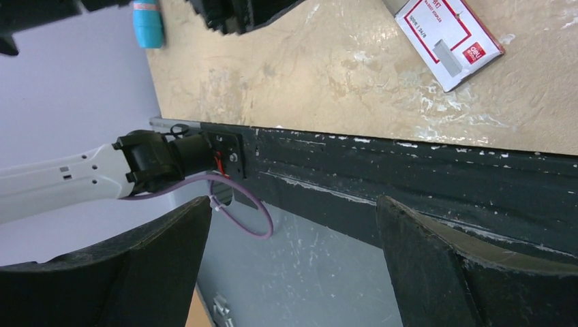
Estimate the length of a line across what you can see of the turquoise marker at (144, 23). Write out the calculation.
True size ≈ 4.5 cm
Edges: (133, 24), (161, 23)
Apparent size = √((161 - 133)² + (24 - 23)²) = 28 px
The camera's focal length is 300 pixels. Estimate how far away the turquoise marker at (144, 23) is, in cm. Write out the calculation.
Depth = focal length · true size / apparent size = 300 · 4.5 / 28 = 48.2 cm
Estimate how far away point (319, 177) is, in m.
0.338
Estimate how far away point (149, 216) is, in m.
0.737
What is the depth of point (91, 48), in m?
0.608
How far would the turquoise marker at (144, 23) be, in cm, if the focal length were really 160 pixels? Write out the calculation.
Depth = focal length · true size / apparent size = 160 · 4.5 / 28 = 25.7 cm
